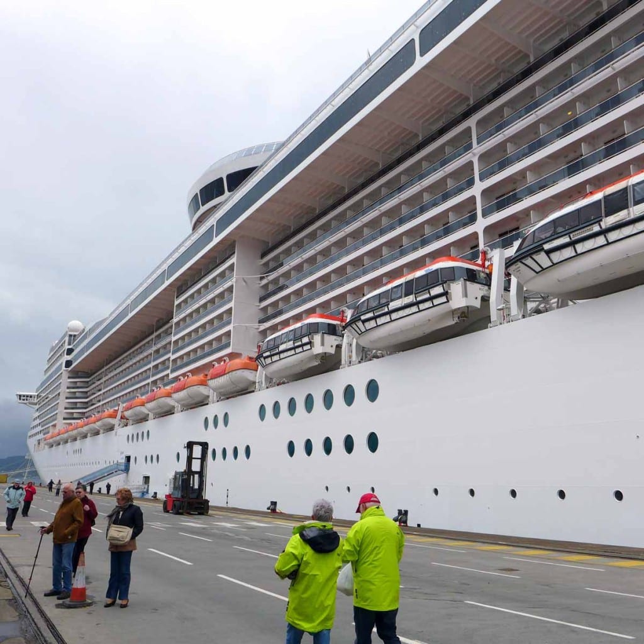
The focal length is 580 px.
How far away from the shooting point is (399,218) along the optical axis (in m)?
27.9

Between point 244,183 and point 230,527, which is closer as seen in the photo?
point 230,527

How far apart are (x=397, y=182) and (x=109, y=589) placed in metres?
25.8

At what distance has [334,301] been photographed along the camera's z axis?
31703 mm

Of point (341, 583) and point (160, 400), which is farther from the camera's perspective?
point (160, 400)

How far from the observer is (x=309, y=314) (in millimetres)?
34281

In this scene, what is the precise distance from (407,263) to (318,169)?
9925 mm

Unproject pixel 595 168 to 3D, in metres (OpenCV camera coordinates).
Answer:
(8.75, -4.89, 18.69)

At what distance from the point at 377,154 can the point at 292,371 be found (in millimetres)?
12525

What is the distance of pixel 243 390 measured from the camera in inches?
1399

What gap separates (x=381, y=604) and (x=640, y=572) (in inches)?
357

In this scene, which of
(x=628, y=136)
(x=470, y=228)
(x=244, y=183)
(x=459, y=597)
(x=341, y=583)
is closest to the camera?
(x=341, y=583)

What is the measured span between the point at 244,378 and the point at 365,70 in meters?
17.3

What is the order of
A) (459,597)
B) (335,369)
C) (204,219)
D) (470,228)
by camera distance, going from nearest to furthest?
1. (459,597)
2. (470,228)
3. (335,369)
4. (204,219)

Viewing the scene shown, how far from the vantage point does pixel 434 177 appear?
86.0 ft

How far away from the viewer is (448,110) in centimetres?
2738

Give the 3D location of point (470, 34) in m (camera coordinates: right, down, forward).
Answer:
(5.85, -11.29, 23.00)

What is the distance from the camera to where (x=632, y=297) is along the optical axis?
49.4ft

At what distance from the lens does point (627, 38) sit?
20047 millimetres

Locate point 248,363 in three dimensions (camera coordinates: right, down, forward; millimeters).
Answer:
(-4143, 2365, 33062)

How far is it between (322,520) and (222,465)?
101ft

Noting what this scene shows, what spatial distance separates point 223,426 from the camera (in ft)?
115

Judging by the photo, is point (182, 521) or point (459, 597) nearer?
point (459, 597)
